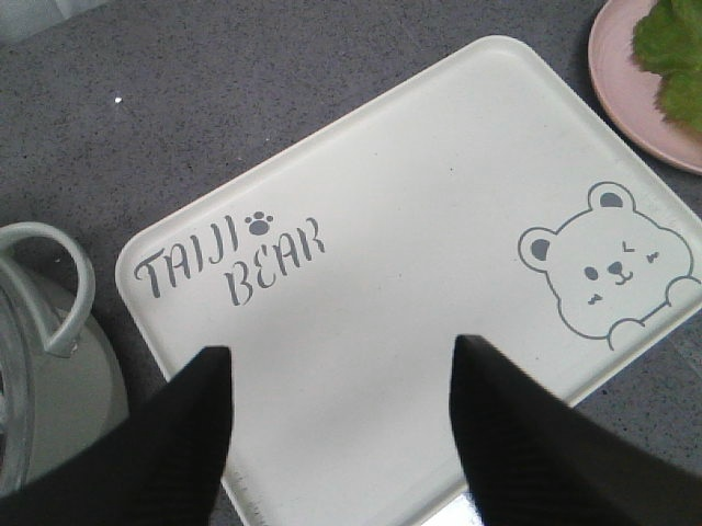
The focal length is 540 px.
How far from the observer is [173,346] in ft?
1.23

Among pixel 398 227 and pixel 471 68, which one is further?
pixel 471 68

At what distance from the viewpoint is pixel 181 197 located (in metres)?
0.42

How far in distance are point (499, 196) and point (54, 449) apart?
0.33 metres

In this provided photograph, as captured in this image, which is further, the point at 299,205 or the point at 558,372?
the point at 299,205

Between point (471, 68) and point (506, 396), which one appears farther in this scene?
point (471, 68)

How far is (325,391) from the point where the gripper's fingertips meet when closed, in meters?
0.25

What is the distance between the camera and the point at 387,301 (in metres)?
0.39

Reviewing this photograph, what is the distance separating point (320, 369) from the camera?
37.0cm

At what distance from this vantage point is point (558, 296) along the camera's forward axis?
15.23 inches

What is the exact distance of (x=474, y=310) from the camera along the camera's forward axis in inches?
15.12

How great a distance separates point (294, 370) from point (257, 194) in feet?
0.45

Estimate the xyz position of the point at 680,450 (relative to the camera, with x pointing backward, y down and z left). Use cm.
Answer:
(-35.3, 13.7, -22.2)

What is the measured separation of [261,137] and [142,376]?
0.665ft

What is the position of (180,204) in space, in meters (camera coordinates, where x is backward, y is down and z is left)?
(-0.420, -0.027, 0.122)

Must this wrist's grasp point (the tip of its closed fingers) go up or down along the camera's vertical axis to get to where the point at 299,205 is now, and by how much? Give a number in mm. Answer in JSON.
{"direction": "up", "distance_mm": 56}

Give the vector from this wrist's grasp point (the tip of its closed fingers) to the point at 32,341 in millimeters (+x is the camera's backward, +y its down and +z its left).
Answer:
(-135, 17, 143)

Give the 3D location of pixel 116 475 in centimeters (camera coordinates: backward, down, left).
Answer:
(-6.9, 3.0, 2.8)

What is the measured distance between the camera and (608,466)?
70 millimetres

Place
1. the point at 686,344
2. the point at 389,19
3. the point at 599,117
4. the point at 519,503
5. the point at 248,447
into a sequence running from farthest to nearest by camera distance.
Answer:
the point at 389,19
the point at 599,117
the point at 686,344
the point at 248,447
the point at 519,503

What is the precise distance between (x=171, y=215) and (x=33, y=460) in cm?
19.9

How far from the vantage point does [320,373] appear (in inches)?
14.53

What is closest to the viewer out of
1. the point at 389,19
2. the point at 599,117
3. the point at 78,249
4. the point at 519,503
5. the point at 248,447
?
the point at 519,503

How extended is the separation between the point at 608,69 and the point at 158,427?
46.9 centimetres

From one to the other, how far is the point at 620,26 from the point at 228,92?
334 mm

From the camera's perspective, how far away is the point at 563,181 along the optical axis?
0.42 meters

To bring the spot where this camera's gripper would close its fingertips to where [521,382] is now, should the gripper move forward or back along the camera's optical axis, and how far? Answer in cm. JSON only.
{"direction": "back", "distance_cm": 2.5}
